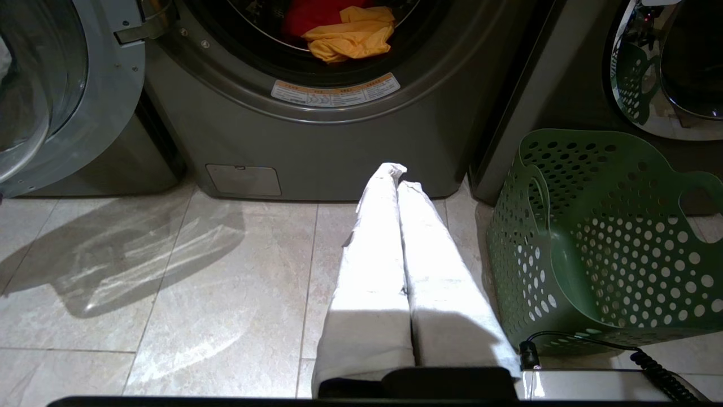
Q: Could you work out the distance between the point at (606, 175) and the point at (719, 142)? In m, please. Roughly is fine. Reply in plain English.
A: The distance from the point at (606, 175) to the point at (719, 142) is 0.21 metres.
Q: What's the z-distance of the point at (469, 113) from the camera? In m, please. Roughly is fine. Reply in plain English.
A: The distance from the camera to the point at (469, 113) is 0.73 metres.
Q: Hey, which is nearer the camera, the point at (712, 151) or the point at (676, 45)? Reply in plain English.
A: Between the point at (712, 151) and the point at (676, 45), the one closer to the camera is the point at (676, 45).
